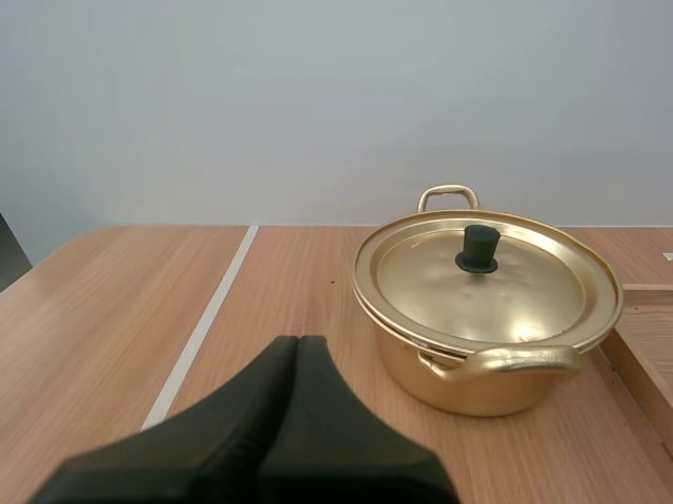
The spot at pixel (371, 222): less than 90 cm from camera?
yes
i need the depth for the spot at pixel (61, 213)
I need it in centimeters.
51.3 cm
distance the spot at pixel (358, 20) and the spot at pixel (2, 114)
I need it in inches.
15.8 in
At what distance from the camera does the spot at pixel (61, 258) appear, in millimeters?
443 mm
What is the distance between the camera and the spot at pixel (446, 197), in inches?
18.4 in
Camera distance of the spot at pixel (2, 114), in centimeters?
44.7 cm
